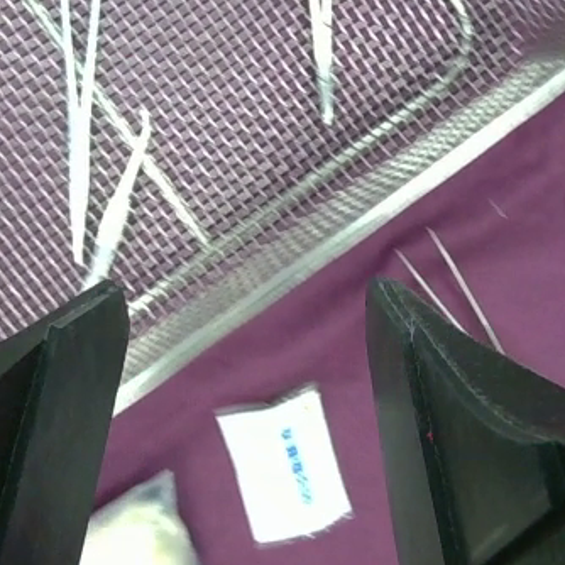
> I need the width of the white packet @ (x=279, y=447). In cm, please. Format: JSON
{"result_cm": 4.5}
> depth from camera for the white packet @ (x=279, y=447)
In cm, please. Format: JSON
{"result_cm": 29.7}
